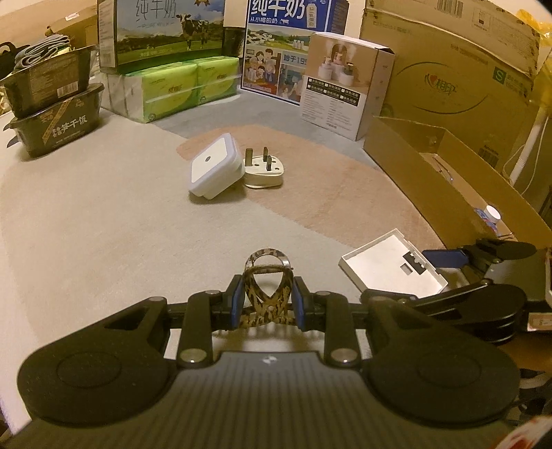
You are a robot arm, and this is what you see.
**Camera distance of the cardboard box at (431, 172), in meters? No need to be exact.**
I'd say 0.27 m.

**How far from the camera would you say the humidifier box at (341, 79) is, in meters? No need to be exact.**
About 0.39 m from the camera.

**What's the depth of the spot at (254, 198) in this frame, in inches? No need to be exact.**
The camera is 11 in from the spot at (254, 198).

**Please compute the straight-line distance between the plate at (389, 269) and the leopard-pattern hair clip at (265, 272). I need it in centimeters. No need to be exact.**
14 cm or so.

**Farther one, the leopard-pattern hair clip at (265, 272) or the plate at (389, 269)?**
The more distant is the plate.

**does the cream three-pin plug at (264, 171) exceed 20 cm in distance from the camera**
yes

